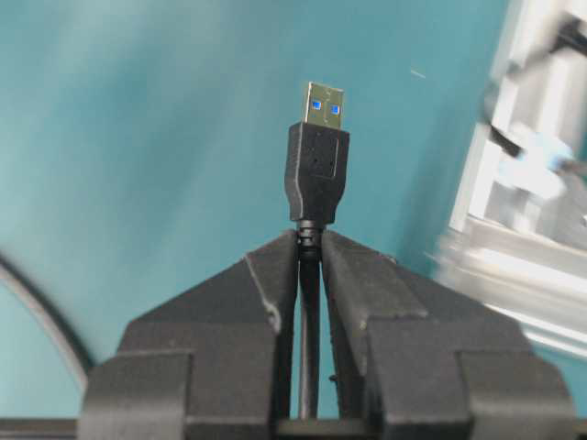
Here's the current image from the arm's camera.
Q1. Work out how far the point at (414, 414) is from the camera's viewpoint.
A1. 6.6 centimetres

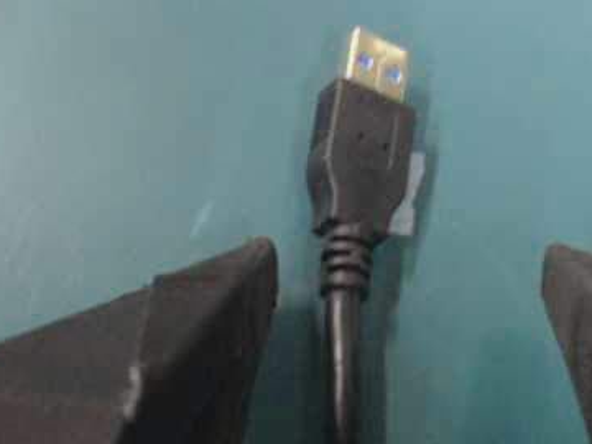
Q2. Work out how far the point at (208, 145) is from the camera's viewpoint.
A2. 17.7 centimetres

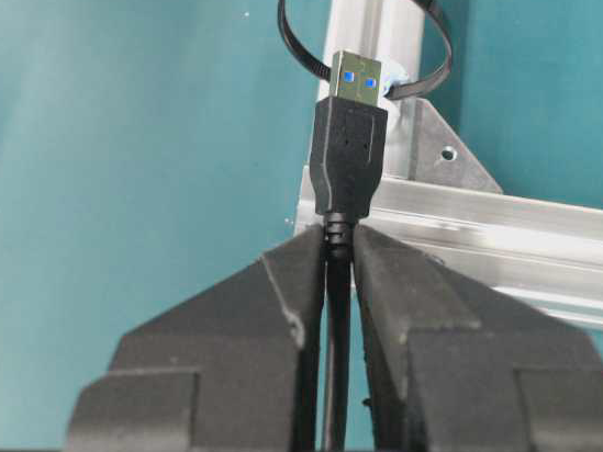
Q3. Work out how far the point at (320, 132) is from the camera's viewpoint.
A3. 16.2 centimetres

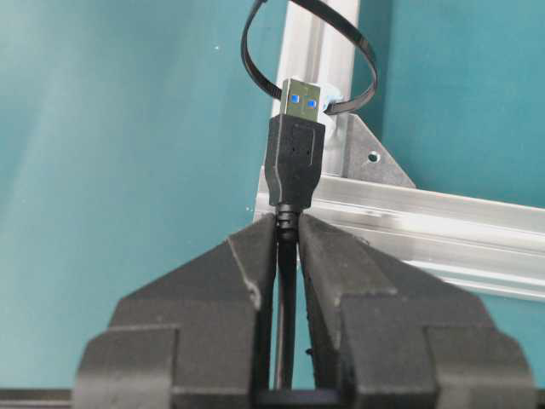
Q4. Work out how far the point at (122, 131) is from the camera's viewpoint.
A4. 23.5 centimetres

